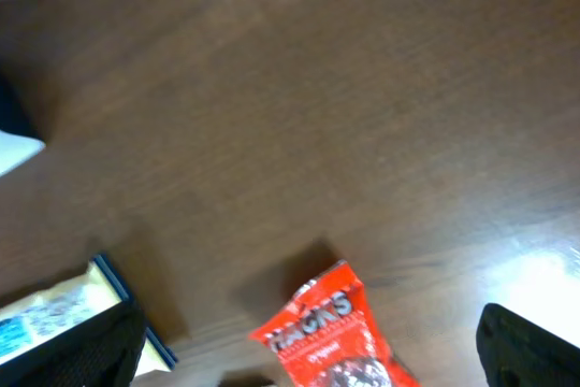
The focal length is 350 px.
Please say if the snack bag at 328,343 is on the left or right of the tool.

right

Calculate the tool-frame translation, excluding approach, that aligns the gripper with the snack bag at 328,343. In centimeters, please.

1.6 right, 18.3 down

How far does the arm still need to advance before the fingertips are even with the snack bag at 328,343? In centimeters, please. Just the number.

15.8

